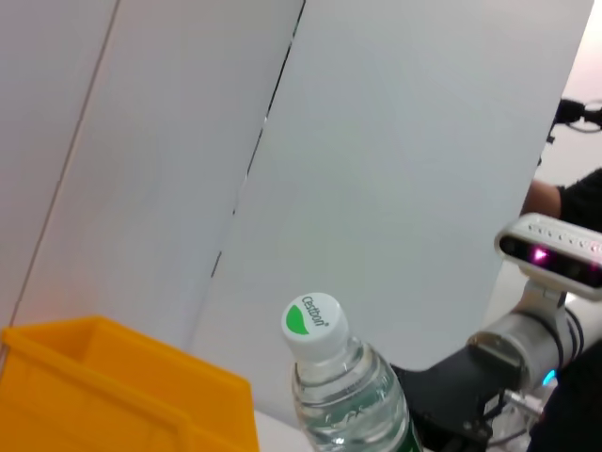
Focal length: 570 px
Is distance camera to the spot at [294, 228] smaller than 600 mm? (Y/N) N
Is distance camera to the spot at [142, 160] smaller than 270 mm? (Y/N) N
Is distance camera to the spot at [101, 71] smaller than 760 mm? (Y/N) Y
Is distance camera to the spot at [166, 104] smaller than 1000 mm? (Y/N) Y
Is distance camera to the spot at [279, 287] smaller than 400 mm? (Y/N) N
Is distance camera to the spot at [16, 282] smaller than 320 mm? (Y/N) N
